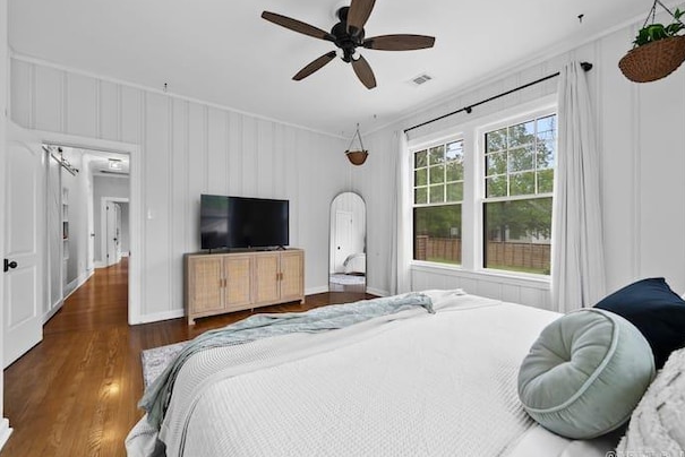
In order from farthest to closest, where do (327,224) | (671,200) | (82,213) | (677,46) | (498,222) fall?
(82,213), (327,224), (498,222), (671,200), (677,46)

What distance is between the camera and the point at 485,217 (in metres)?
3.57

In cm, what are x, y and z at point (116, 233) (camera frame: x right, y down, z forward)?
(-733, 17, 966)

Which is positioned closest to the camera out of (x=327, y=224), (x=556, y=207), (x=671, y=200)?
(x=671, y=200)

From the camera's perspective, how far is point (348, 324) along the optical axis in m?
1.60

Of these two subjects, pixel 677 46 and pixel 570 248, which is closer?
pixel 677 46

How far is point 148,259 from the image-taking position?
3.67 m

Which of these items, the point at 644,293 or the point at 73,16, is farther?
the point at 73,16

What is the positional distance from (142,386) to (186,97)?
3.35 metres

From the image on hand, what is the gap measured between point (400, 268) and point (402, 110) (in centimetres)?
231

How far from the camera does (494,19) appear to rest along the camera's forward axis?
242cm

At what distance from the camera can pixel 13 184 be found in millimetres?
2649

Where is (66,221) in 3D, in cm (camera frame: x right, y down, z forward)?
(-494, -13, 534)

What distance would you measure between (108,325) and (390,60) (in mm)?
4350

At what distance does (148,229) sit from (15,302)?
1.32 m

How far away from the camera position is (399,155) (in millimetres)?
4441

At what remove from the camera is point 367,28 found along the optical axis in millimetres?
2585

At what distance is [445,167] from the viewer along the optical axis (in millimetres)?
4016

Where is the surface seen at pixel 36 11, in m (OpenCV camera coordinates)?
(-2.42, -1.72, 2.37)

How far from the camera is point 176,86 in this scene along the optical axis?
141 inches

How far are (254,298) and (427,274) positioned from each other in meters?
2.41

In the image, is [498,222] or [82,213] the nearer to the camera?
[498,222]

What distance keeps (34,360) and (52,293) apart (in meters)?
1.78
